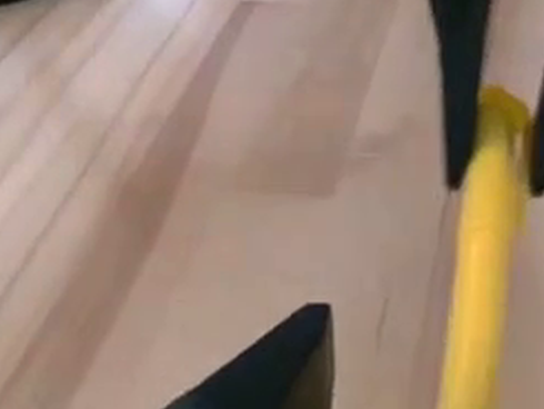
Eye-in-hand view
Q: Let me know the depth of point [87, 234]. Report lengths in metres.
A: 0.311
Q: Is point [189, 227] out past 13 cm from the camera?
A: yes
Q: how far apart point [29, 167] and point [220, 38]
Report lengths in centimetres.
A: 12.2
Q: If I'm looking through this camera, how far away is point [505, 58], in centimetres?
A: 34.7
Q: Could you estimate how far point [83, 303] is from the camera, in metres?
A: 0.284
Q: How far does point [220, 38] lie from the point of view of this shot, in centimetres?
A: 40.3
